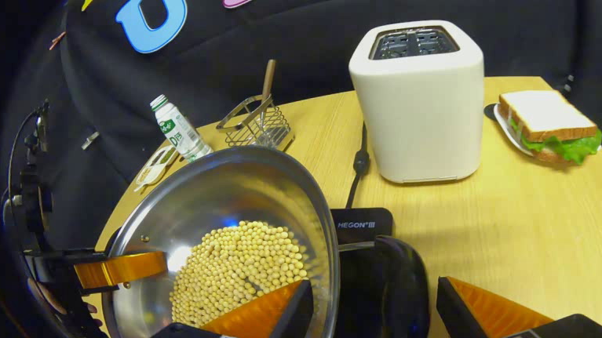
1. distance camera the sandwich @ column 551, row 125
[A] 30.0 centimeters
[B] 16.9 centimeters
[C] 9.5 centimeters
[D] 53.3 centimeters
[B] 16.9 centimeters
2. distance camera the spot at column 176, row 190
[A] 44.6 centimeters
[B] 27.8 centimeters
[B] 27.8 centimeters
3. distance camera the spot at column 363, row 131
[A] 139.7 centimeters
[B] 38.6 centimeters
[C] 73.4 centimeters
[B] 38.6 centimeters
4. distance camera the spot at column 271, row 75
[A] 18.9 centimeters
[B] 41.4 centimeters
[B] 41.4 centimeters
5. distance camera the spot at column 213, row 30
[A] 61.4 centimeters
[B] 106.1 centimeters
[A] 61.4 centimeters
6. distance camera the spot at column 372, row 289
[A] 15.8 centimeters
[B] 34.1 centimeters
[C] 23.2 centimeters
[A] 15.8 centimeters
